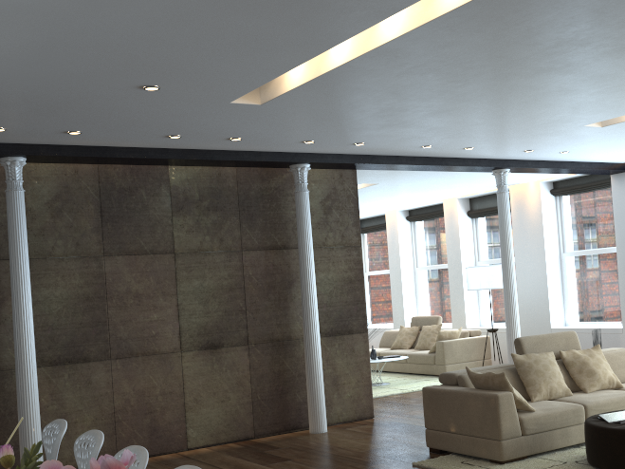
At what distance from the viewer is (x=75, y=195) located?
8.20m

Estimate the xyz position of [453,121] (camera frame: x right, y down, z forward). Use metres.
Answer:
(1.31, -1.05, 7.79)

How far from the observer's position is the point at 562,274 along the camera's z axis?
1328 cm

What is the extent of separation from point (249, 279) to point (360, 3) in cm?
498

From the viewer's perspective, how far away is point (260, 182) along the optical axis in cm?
921

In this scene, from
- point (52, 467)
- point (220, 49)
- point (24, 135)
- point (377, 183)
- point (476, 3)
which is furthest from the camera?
point (377, 183)

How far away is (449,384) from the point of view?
24.5ft

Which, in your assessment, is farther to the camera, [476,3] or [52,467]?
[476,3]

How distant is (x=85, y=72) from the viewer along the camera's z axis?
17.9 feet

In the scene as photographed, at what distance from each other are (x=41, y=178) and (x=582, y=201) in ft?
27.4

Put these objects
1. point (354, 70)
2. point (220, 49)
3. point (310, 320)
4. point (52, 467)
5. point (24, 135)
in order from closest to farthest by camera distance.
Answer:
point (52, 467)
point (220, 49)
point (354, 70)
point (24, 135)
point (310, 320)

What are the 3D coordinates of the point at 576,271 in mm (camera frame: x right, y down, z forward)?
(4154, 573, 13054)

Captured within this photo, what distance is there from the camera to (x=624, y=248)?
466 inches

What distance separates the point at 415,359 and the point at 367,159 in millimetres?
5297

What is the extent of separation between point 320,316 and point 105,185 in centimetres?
274

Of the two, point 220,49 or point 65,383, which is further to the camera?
point 65,383

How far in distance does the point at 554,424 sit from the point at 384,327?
415 inches

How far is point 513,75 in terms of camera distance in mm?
6191

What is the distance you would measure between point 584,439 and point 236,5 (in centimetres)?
484

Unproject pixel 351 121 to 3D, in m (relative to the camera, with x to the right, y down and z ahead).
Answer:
(0.35, -1.00, 7.49)

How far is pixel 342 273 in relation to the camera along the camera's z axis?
962cm

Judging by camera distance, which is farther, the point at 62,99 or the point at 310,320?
the point at 310,320

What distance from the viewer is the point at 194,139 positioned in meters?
7.87
